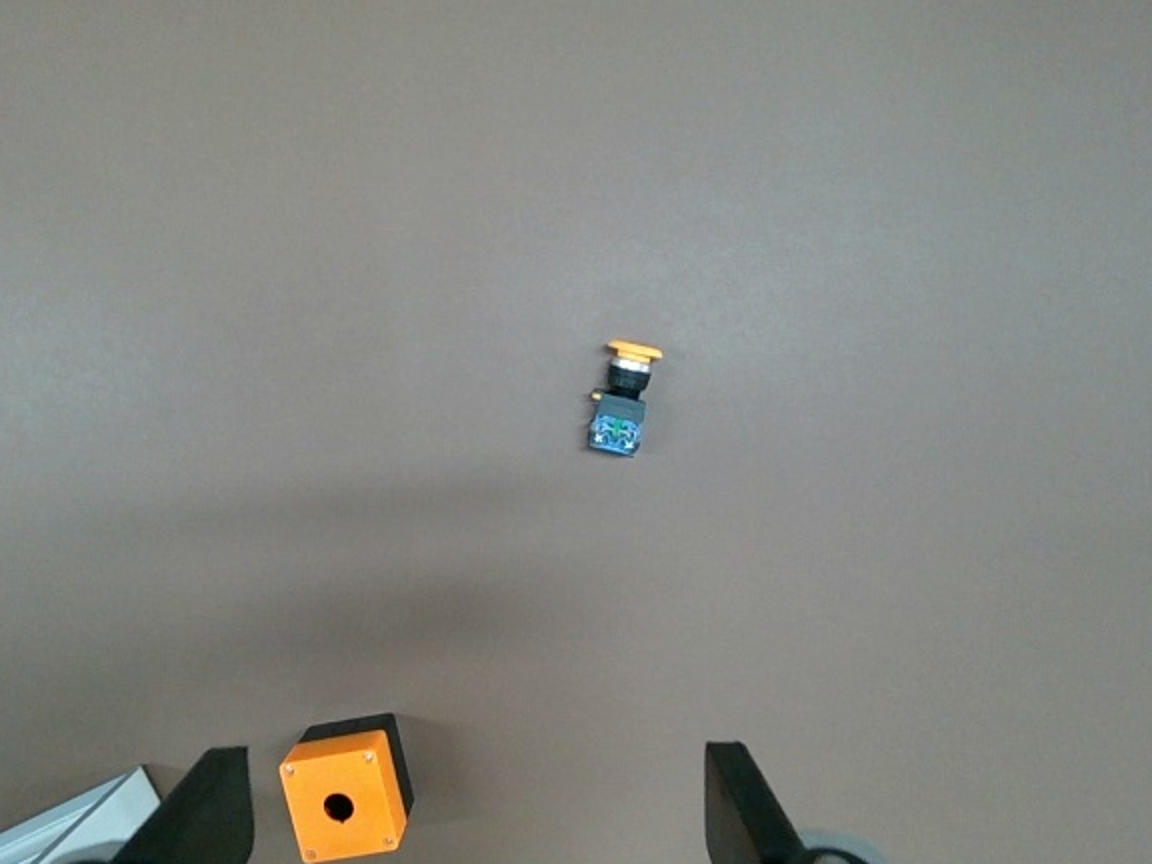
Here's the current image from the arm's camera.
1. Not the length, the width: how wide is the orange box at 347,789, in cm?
The orange box at 347,789: about 8.5 centimeters.
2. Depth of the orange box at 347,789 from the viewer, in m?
Close to 0.549 meters.
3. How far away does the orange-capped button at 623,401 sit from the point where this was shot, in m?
Looks like 0.534 meters.
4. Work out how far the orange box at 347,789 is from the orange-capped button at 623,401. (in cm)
I get 33.7 centimeters.
